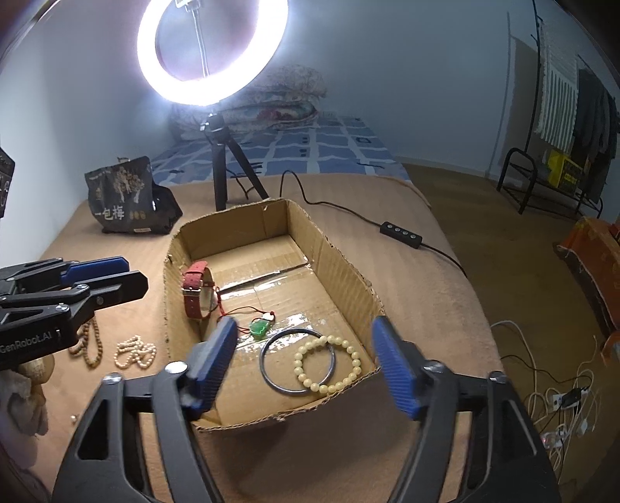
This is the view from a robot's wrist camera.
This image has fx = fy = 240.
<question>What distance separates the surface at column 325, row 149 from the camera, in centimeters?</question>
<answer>74.3 centimeters</answer>
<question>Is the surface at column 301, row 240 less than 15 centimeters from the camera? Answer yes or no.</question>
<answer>no</answer>
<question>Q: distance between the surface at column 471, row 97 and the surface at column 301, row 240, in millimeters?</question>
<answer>1777 millimeters</answer>
